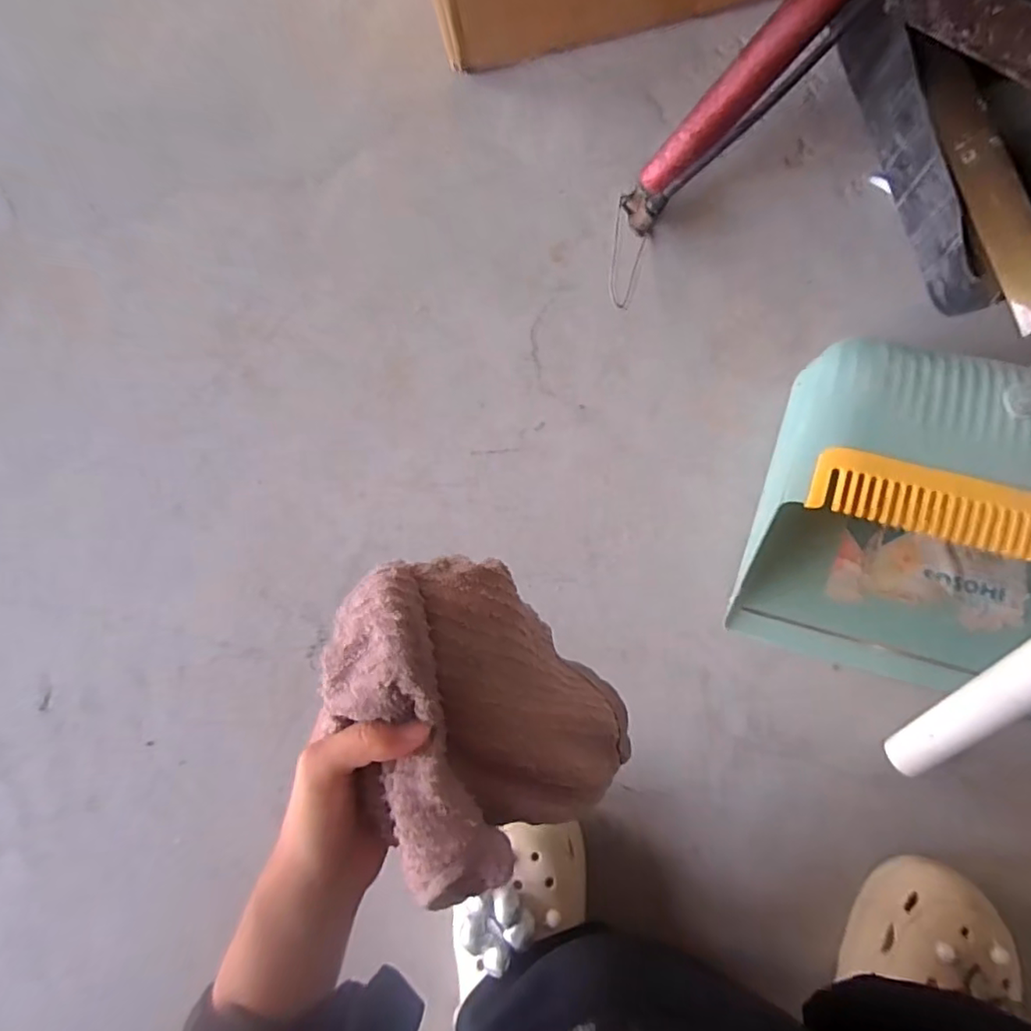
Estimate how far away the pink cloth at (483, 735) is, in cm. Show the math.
Endpoints: (368, 575), (579, 818)
Real size ≈ 17.1 cm
Apparent size = √((579 - 368)² + (818 - 575)²) = 322 px
Focal length ≈ 580 px
Distance = focal length · real size / apparent size = 580 · 17.1 / 322 = 30.8 cm
